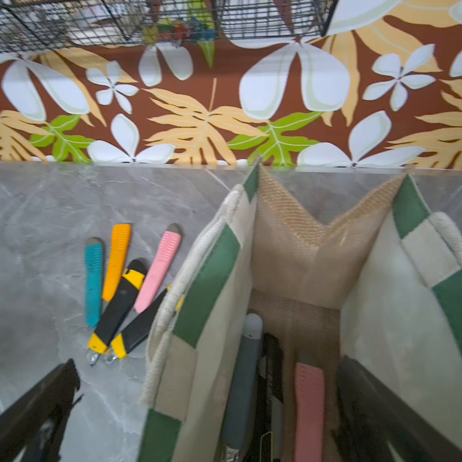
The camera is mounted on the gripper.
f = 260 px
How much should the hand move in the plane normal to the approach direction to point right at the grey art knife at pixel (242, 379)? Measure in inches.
Right: 2.1 inches and down: 8.7 inches

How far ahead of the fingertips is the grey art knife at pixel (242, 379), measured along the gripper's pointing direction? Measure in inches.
Approx. 6.1 inches

